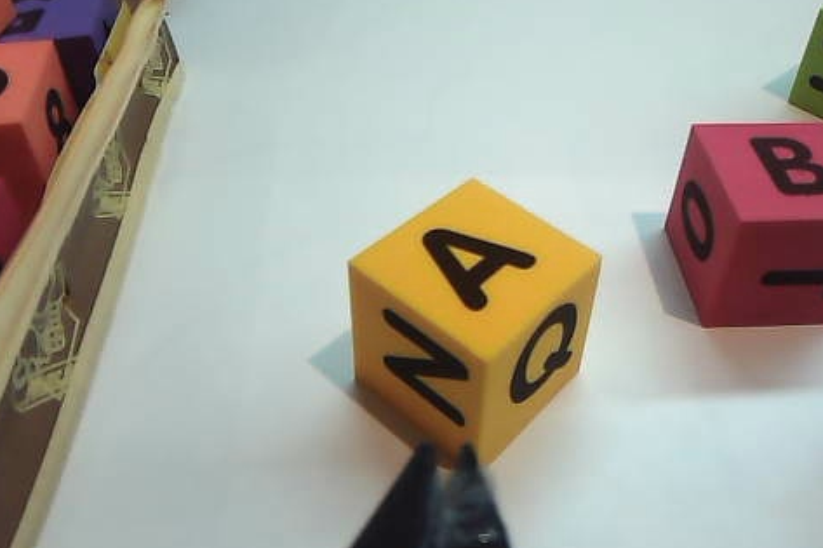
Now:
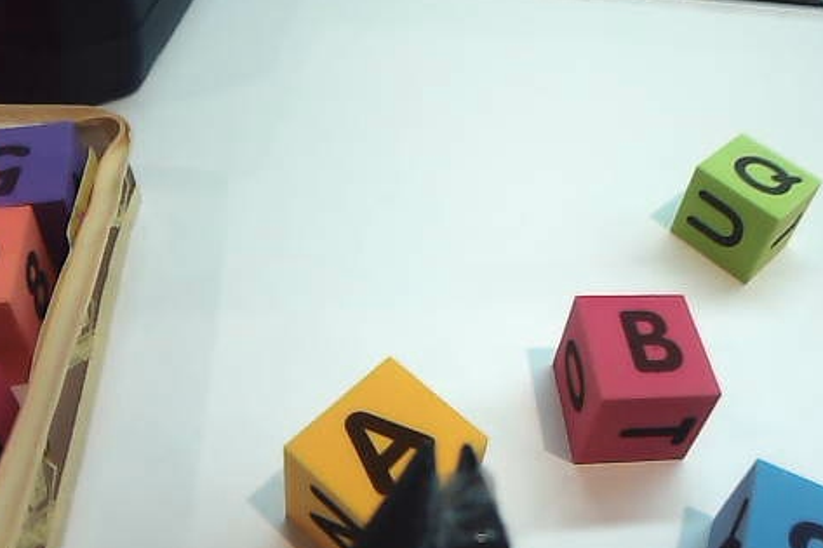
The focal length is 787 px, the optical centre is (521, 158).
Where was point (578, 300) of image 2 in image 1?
[696, 129]
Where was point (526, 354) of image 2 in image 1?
[631, 217]
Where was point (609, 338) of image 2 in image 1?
[741, 163]
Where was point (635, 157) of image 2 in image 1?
[736, 35]
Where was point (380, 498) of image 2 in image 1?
[471, 315]
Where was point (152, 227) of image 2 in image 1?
[197, 101]
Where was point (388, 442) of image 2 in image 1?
[478, 259]
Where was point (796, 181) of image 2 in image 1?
out of view
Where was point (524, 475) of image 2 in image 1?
[643, 338]
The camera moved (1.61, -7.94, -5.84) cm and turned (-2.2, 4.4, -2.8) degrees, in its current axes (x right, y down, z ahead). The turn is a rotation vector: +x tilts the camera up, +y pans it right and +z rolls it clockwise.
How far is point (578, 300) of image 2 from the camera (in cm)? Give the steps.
Match in image 1: (696, 129)
Lens distortion: small
With the camera's turn undone = (696, 129) rotated by (2.2, -4.4, 2.8) degrees = (636, 106)
Shift in y = 106 - 300 = -194 px
Pixels from centre = 106 - 158 = -52 px
Depth = (focal length * move down - pixels from centre * move ahead) / shift = (787 * (-7.94) - (-52) * (-5.84)) / (-194) = (-6248.78 - 303.68) / (-194) = -6552.46 / (-194) = 33.8 cm
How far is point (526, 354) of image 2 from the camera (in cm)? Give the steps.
Match in image 1: (631, 217)
Lens distortion: small
With the camera's turn undone = (631, 217) rotated by (2.2, -4.4, 2.8) degrees = (568, 190)
Shift in y = 190 - 354 = -164 px
Pixels from centre = 190 - 158 = 32 px
Depth = (focal length * move down - pixels from centre * move ahead) / shift = (787 * (-7.94) - 32 * (-5.84)) / (-164) = (-6248.78 - (-186.88)) / (-164) = -6061.9 / (-164) = 37.0 cm
